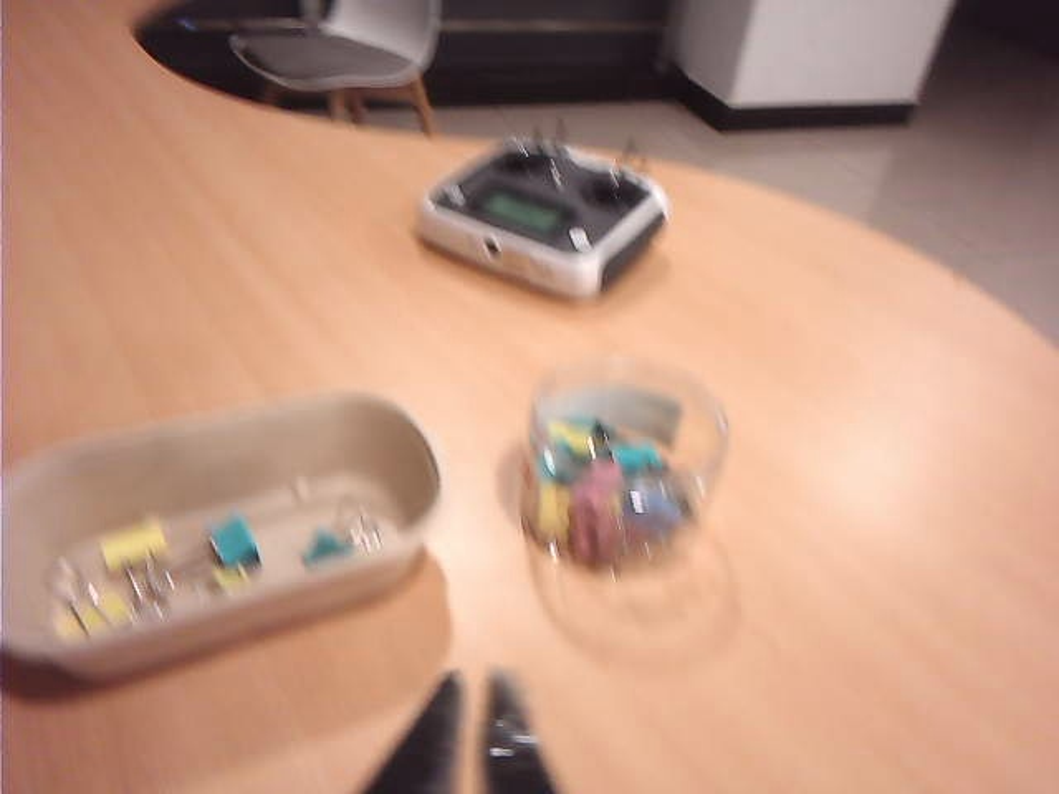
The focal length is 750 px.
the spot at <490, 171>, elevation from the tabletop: 5.1 centimetres
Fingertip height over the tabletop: 20.3 centimetres
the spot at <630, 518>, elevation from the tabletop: 3.4 centimetres
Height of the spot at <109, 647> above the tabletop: 4.2 centimetres
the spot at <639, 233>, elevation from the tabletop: 3.8 centimetres
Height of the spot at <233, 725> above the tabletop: 0.0 centimetres
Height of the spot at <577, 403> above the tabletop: 4.4 centimetres
